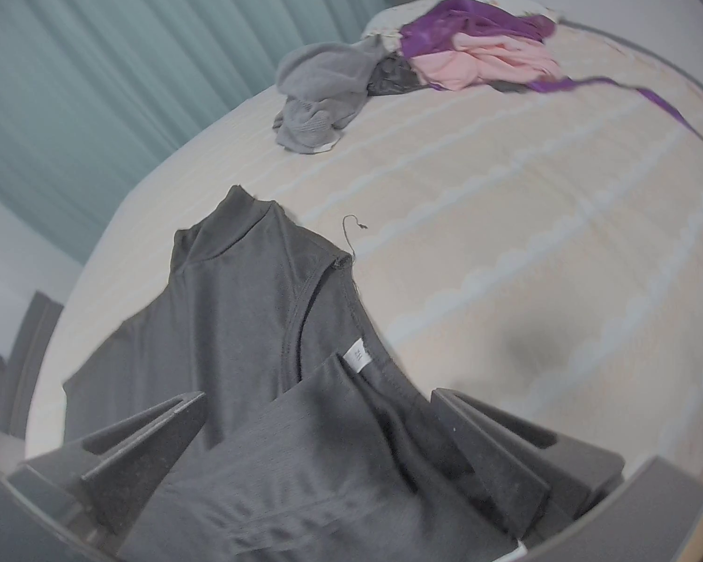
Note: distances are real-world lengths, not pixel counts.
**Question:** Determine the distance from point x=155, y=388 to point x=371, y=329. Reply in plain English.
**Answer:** Just about 9.2 inches.

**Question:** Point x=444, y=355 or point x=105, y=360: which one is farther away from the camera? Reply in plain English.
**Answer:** The farther one is point x=105, y=360.

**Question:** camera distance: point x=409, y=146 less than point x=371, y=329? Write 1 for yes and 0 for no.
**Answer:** 0

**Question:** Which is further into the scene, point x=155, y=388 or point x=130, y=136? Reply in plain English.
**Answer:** Point x=130, y=136, it's more distant.

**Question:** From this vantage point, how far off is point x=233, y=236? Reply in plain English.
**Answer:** That's 10.2 inches.

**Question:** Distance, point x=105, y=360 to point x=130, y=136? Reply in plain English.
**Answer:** Just about 62.5 inches.

